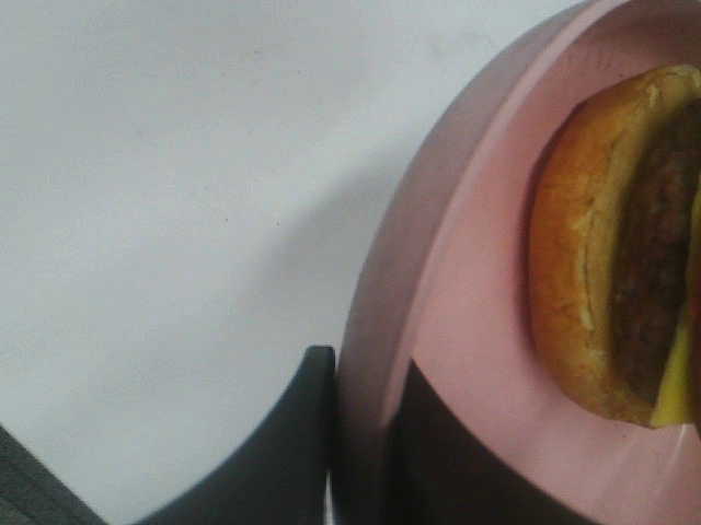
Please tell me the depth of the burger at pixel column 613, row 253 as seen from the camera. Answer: 13.2 cm
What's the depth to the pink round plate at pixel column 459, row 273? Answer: 13.9 cm
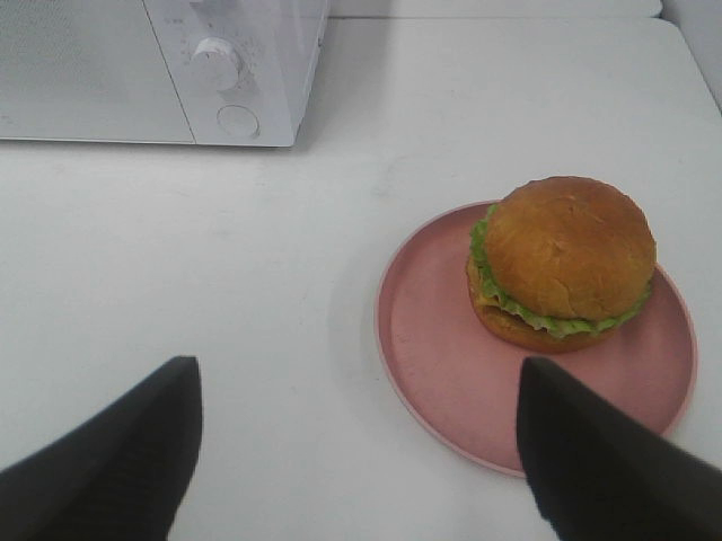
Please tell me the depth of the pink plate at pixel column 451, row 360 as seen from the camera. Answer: 39.2 cm
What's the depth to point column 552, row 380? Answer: 10.5 cm
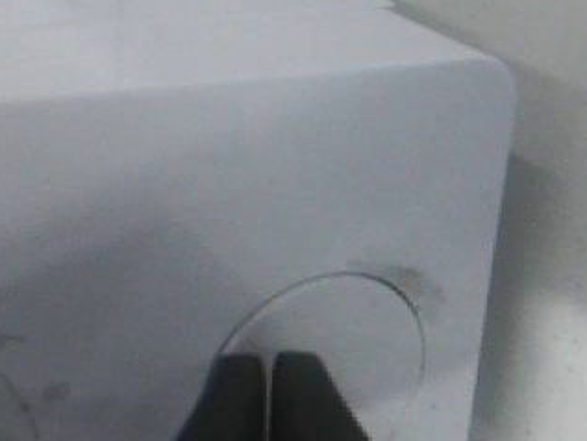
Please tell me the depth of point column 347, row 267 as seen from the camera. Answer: 12.4 cm
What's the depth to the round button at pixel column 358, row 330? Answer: 12.8 cm
